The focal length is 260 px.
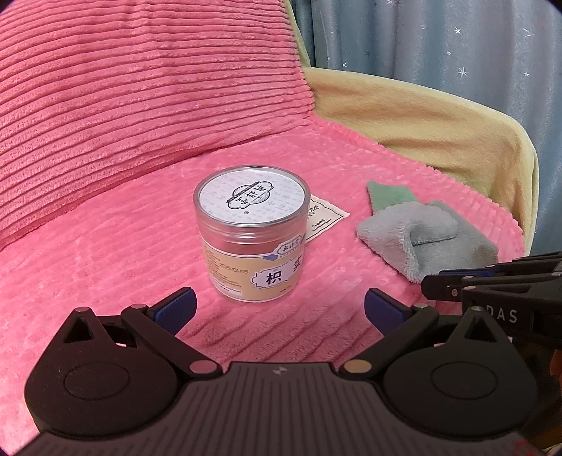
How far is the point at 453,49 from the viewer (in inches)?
16.31

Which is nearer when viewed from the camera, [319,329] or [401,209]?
[319,329]

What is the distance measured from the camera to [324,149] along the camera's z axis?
477mm

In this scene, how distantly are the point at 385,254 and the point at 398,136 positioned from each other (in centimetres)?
37.5

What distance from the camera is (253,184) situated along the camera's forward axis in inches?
8.01

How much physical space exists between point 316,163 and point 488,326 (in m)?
0.388

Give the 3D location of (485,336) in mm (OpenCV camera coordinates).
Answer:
(72, 38, 66)

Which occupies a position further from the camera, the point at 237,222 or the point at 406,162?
the point at 406,162

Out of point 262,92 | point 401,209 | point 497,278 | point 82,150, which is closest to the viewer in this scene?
point 497,278

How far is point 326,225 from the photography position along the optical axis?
29.4 centimetres

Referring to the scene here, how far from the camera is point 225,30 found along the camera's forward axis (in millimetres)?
410

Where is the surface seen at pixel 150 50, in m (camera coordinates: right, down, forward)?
(-0.219, -0.298, 0.319)

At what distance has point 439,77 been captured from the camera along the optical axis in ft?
1.582

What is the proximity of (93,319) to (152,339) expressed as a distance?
0.028m

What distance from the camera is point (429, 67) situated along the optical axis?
18.89 inches

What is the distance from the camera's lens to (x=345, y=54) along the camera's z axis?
26.35 inches

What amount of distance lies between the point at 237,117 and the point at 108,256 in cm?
36.6

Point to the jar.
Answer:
(251, 233)
